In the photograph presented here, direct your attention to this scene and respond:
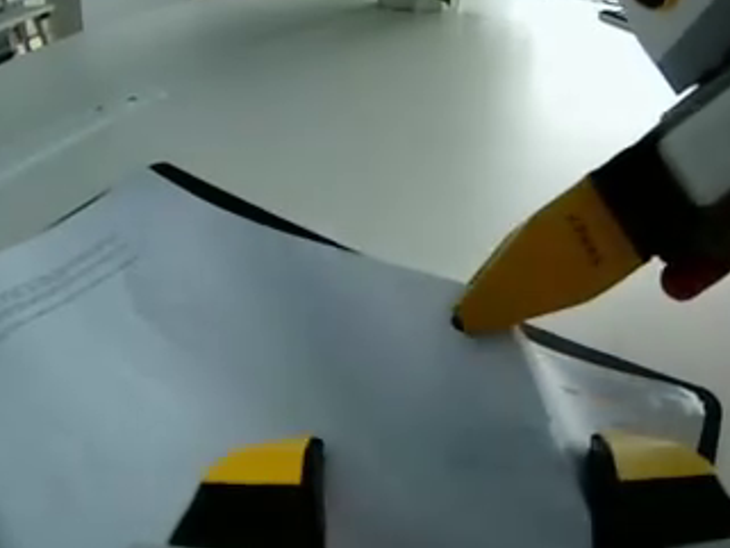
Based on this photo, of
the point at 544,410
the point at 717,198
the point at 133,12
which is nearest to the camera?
the point at 717,198

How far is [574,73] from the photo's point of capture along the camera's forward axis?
1.302 feet

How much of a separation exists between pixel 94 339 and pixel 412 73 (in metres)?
0.334

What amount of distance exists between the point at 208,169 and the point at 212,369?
157 millimetres

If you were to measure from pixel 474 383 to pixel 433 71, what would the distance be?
332 millimetres

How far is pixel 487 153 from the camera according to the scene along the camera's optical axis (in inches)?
10.71

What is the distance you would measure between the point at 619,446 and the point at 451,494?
0.144 ft

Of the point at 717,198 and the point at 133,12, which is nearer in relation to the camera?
the point at 717,198

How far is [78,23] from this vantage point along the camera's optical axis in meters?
1.992

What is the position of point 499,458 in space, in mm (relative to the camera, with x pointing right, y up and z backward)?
(33, -50, -117)

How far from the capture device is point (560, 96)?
34.6 cm

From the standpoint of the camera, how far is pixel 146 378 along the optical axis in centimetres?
14.8

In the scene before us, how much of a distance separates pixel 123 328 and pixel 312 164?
14.6 centimetres

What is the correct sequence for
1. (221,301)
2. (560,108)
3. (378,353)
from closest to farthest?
(378,353) < (221,301) < (560,108)

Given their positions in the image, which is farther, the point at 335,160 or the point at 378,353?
the point at 335,160

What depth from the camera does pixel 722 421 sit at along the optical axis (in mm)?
125

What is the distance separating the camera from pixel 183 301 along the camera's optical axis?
17.8 centimetres

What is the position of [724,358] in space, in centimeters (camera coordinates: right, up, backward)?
(13.5, -3.7, -14.5)

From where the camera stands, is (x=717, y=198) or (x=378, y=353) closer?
(x=717, y=198)

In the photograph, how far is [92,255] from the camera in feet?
0.661

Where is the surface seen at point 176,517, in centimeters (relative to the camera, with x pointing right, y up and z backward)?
(-5.3, -6.6, -11.1)

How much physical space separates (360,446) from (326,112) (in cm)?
25.7

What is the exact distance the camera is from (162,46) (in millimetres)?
537
